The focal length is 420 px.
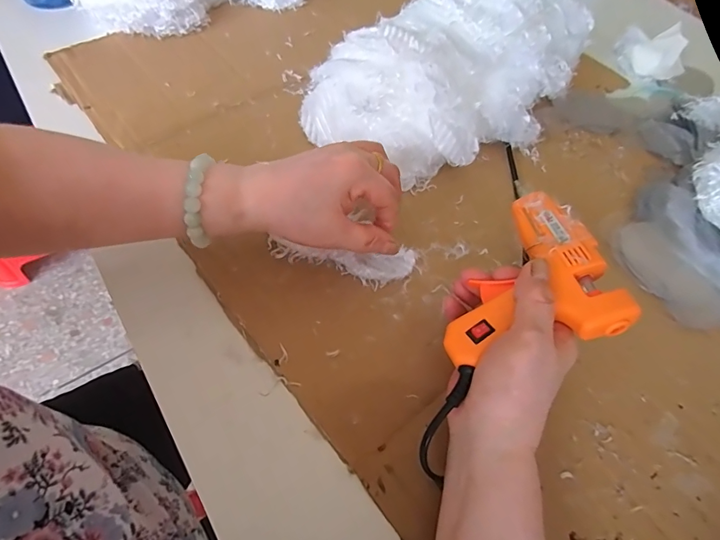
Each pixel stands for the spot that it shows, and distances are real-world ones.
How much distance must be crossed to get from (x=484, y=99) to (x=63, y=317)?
4.001 feet

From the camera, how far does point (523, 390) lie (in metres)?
0.23

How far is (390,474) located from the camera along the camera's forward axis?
270mm

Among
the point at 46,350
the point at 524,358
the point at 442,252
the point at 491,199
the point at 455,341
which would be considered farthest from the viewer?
the point at 46,350

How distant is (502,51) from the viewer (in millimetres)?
412

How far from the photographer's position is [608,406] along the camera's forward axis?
303 millimetres

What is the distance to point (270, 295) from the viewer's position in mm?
330

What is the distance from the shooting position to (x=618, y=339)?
33.0cm

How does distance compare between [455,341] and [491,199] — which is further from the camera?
[491,199]

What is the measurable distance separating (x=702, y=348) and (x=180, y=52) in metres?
0.60

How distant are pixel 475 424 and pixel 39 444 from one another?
23.3cm

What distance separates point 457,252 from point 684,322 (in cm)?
19.5

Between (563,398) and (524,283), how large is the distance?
0.347ft

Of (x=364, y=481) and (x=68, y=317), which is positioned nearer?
(x=364, y=481)

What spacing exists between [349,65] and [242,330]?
26.6 centimetres

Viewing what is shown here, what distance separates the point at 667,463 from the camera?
0.29m

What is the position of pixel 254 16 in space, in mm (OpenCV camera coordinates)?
(-137, -330, 548)

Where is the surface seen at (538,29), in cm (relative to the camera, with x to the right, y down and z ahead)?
(17.7, -23.9, 41.9)

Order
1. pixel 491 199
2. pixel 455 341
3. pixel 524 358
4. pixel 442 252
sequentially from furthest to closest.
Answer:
pixel 491 199 → pixel 442 252 → pixel 455 341 → pixel 524 358

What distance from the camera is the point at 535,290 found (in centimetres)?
25.0

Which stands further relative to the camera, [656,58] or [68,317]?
[68,317]

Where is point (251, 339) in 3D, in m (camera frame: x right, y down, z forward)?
(-0.081, 0.052, 0.313)

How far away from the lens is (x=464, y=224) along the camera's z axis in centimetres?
38.4
